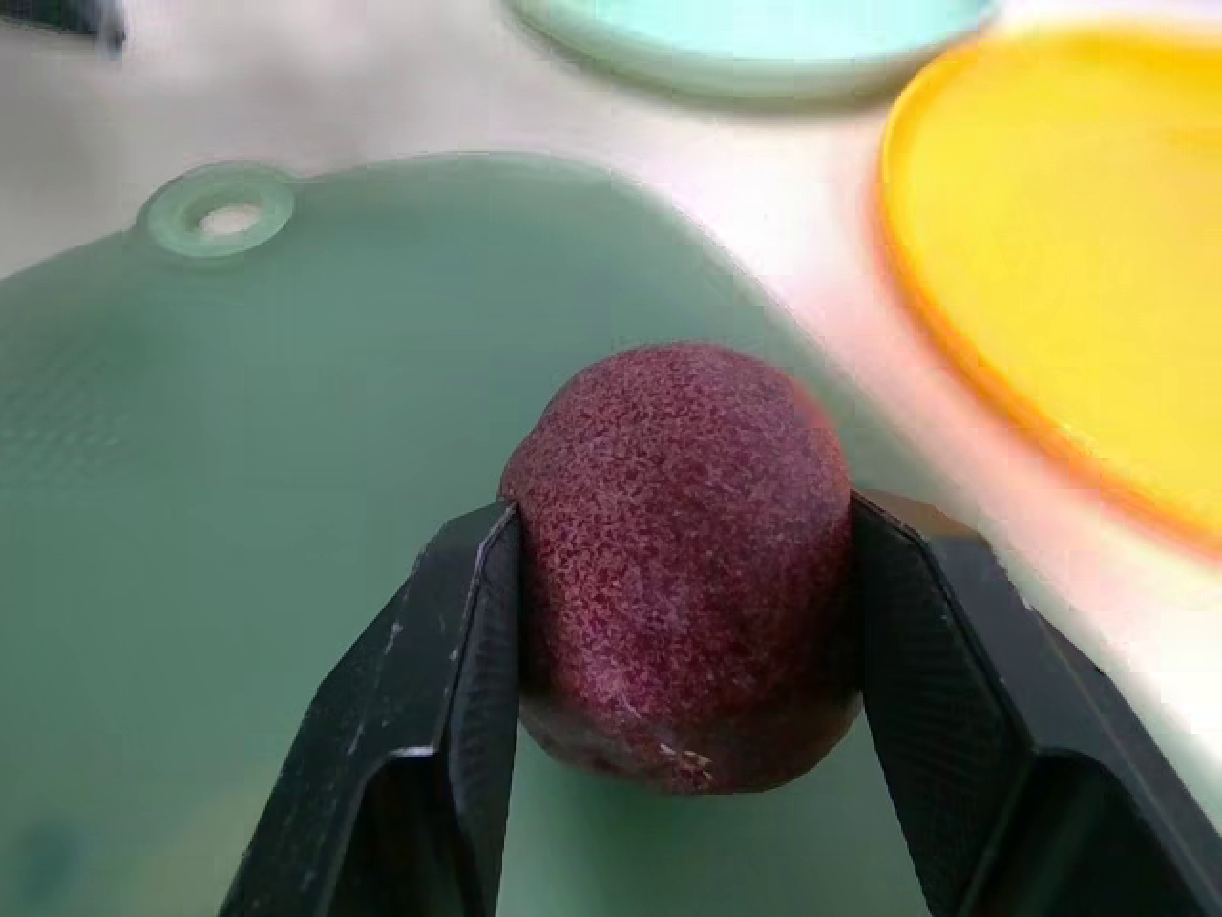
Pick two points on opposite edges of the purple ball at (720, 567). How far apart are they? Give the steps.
Physical span ≈ 3.8 cm
Endpoints: (524, 572), (848, 564)
Apparent span = √((848 − 524)² + (572 − 564)²) = 324 px
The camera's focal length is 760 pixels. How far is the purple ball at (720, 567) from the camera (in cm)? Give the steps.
Distance from the camera = focal length × physical span ÷ apparent span = 760 × 3.8 ÷ 324 = 8.9 cm
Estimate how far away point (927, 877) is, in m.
0.073
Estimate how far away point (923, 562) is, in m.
0.073
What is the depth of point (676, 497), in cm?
8.5
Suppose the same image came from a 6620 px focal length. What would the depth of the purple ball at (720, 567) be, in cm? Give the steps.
Distance from the camera = focal length × physical span ÷ apparent span = 6620 × 3.8 ÷ 324 = 77.6 cm
